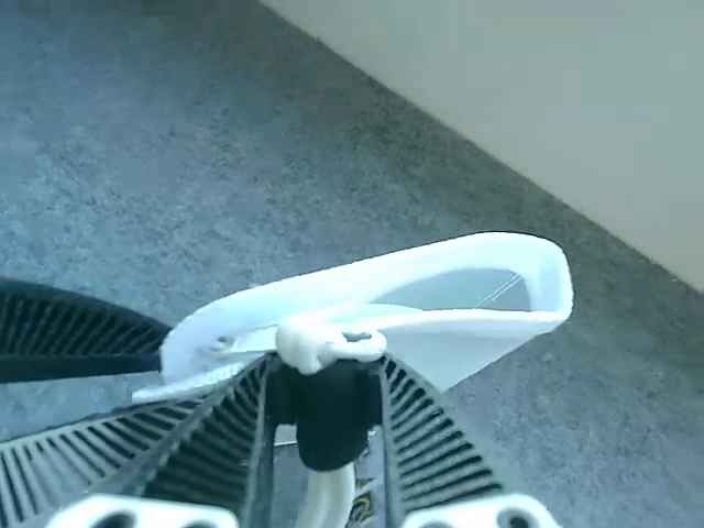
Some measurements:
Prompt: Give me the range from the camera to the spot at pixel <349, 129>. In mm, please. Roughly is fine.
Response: 435

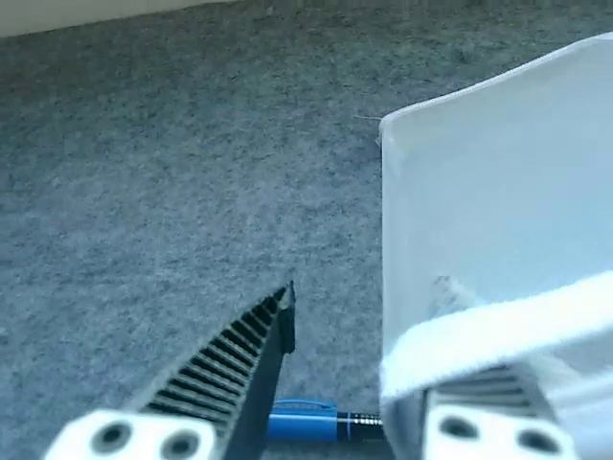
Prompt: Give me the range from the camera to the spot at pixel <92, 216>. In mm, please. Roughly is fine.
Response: 289

